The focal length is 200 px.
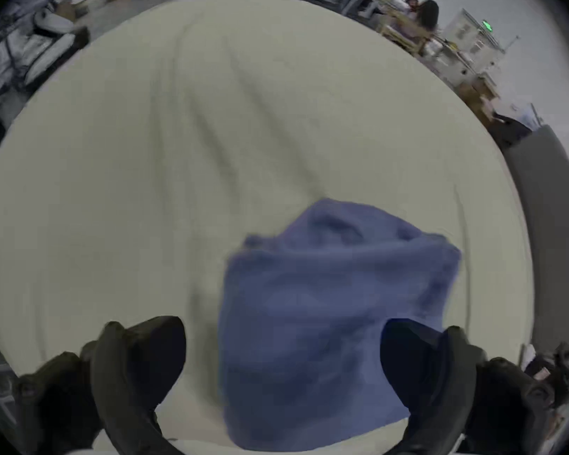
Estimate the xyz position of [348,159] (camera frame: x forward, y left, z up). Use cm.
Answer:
(22.9, -7.9, 8.4)

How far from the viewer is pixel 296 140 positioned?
22.2 centimetres

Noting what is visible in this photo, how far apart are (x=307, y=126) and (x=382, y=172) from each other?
116 mm

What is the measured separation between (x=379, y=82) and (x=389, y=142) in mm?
212

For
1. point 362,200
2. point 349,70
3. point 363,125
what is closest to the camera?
point 362,200

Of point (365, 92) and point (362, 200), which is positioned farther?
point (365, 92)

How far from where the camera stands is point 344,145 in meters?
0.235

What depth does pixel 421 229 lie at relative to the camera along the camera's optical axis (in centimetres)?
23.1

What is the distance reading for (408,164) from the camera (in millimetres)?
265

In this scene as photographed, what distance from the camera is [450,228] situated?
255 mm

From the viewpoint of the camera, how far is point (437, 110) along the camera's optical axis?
1.370ft

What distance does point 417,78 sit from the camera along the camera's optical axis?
0.477 meters

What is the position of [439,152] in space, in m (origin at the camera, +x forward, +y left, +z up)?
(0.319, -0.325, 0.159)

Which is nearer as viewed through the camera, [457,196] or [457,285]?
[457,285]

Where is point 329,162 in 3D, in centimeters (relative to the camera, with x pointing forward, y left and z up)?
(21.9, -5.2, 7.6)

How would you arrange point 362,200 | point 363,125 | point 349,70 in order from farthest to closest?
point 349,70 > point 363,125 > point 362,200

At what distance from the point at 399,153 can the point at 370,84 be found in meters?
0.191

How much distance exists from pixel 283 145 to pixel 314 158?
1.55 inches

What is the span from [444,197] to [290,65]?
34.9 centimetres

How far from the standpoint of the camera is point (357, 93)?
29.0cm

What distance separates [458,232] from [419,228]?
12.2 centimetres

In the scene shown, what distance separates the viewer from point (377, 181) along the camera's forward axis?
9.11 inches

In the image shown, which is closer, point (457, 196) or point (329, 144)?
point (329, 144)
